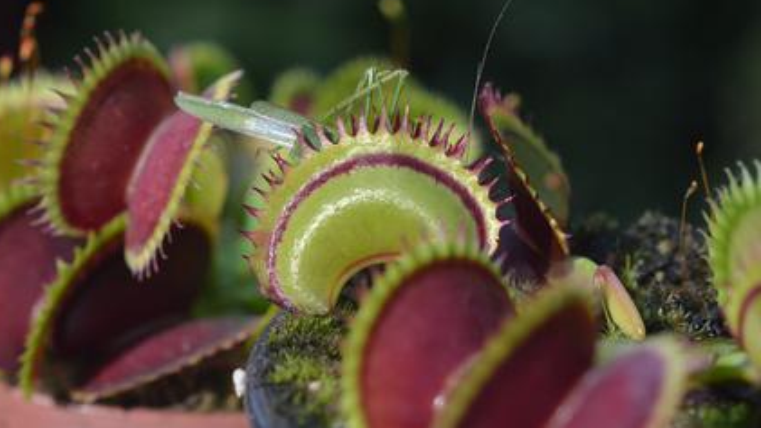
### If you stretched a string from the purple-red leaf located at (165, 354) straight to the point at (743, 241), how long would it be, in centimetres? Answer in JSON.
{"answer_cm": 8.4}

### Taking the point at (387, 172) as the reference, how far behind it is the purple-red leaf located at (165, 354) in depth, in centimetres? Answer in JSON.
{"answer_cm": 4.7}

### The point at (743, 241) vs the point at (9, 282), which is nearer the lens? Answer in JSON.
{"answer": "point at (743, 241)"}

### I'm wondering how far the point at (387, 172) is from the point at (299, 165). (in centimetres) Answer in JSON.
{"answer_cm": 0.9}

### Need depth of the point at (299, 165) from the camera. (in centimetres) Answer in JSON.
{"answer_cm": 20.4}

